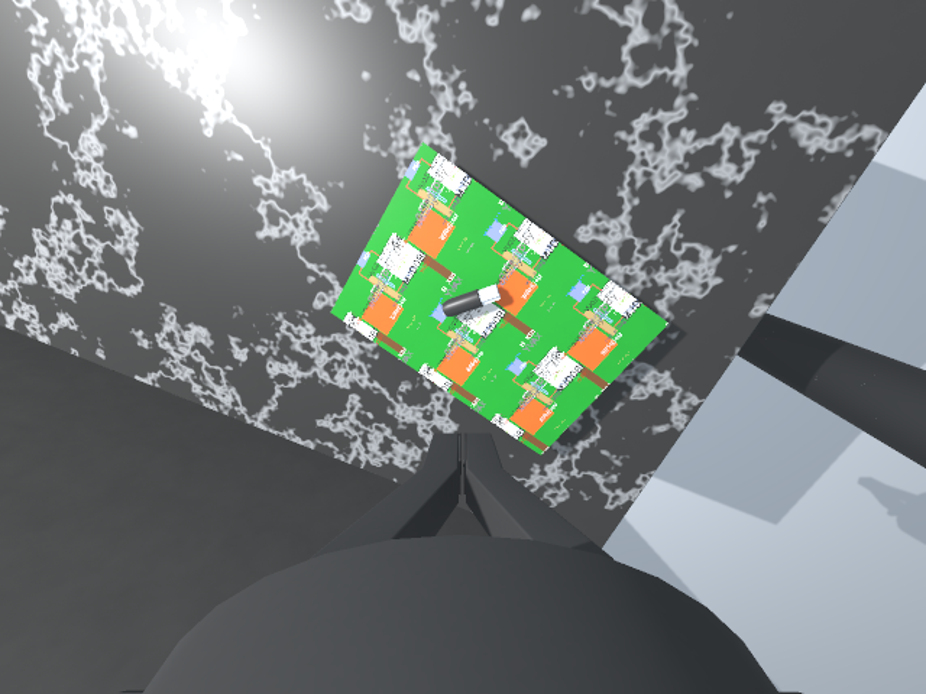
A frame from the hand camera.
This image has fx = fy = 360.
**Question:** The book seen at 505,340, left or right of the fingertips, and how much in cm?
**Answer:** Right 3.6 centimetres.

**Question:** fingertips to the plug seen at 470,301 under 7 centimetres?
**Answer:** No.

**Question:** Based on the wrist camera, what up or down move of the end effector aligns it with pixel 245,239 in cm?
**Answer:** Up 6.7 centimetres.

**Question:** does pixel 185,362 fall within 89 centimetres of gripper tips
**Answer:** Yes.

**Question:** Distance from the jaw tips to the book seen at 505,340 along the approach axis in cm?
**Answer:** 18.6 centimetres.

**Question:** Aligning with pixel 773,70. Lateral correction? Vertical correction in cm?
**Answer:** Right 21.0 centimetres, up 17.7 centimetres.

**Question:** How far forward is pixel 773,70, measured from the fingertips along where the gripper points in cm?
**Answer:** 18.0 centimetres.

